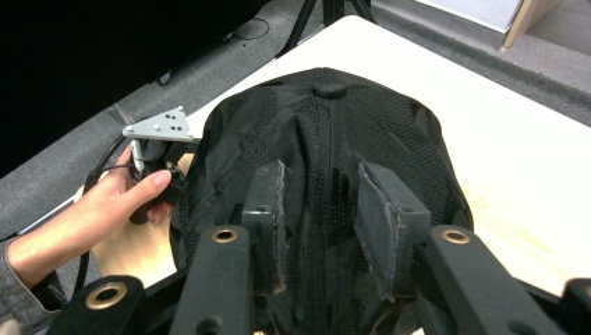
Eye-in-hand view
### Is pixel [174, 116] at less than 600 mm from the camera?
yes

### Distance of pixel [194, 103] from camera < 3000 mm?
yes

### What's the z-distance of pixel [49, 59] from the camera? Answer in a sentence.
The depth is 1092 mm.

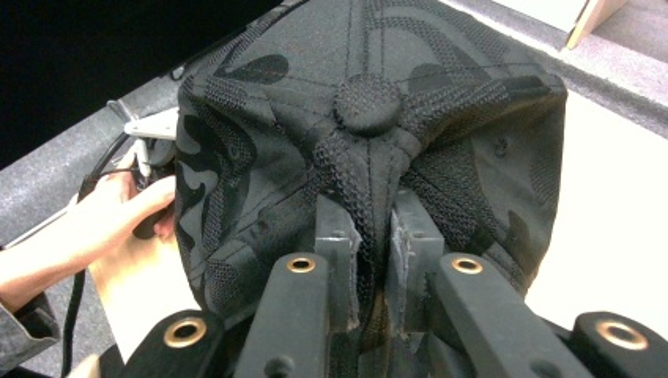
### Is pixel [152, 166] at less than 200 mm from the camera?
no

### Distance of pixel [134, 40] from camera < 570 mm?
no

### What's the z-distance of pixel [665, 218] from the camera? Answer in a sentence.
The depth is 339 mm.

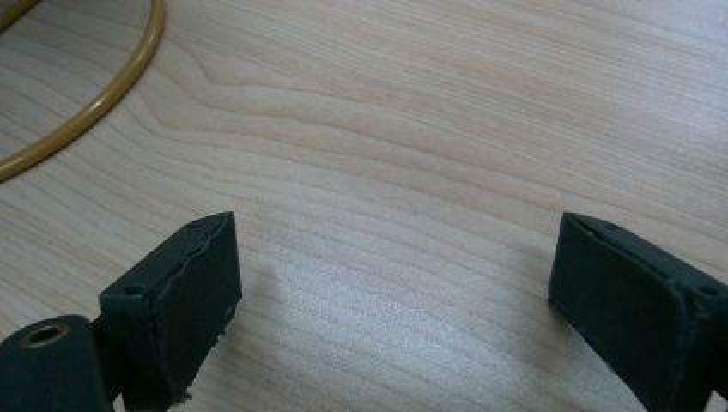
### Is pixel [591, 356] at less than 70 mm from the camera?
no

### Distance of pixel [653, 191] from camera < 60 mm?
no

### What's the z-distance of pixel [459, 344] from the camera? Answer in a sentence.
The depth is 95 mm.

